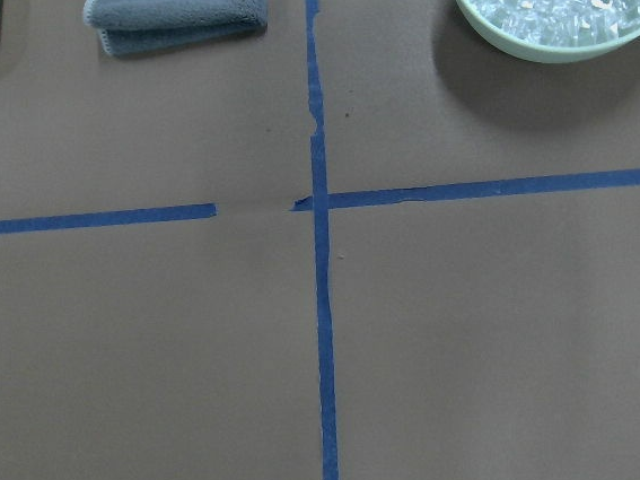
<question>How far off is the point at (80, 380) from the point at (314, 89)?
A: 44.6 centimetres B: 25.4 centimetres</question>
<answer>B</answer>
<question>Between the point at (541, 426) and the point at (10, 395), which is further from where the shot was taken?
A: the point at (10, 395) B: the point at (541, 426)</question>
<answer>A</answer>
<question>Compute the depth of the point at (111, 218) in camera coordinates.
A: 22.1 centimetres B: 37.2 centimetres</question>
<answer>B</answer>
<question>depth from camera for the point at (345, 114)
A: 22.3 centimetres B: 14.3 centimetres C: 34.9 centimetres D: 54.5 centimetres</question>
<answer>C</answer>
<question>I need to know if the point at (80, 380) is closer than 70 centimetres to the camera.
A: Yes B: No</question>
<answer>A</answer>
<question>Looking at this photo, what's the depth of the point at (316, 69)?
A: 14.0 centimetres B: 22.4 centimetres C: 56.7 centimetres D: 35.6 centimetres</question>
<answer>D</answer>
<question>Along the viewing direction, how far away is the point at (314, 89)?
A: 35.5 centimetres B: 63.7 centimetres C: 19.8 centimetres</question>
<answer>A</answer>
